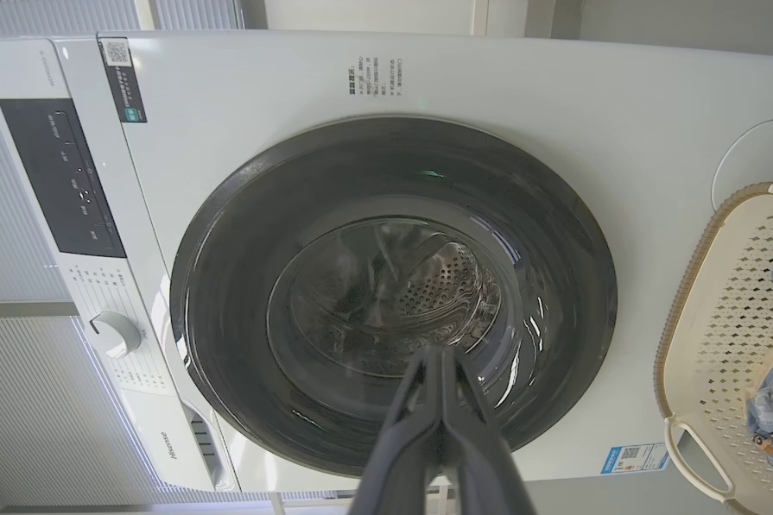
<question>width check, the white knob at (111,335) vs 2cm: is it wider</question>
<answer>Yes.</answer>
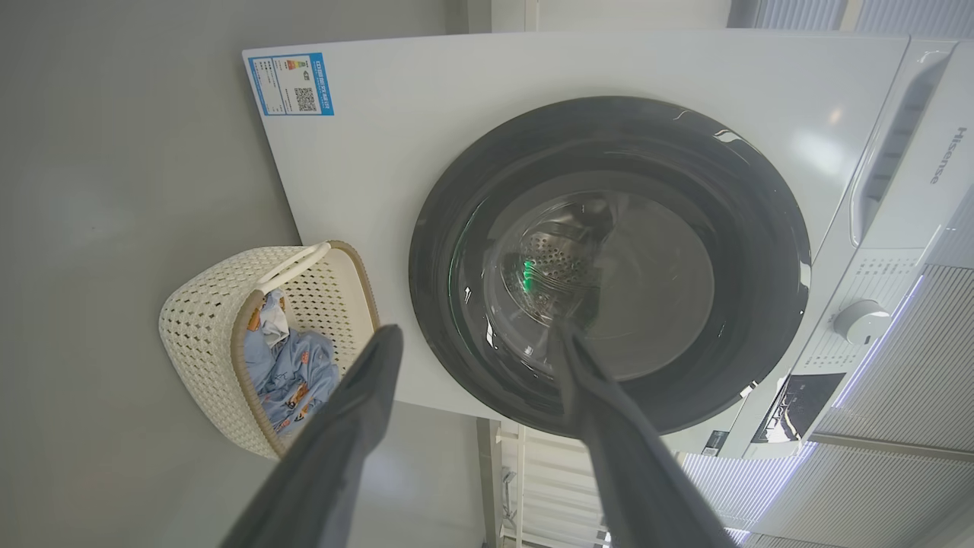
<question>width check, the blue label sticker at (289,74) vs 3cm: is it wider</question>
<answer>Yes.</answer>
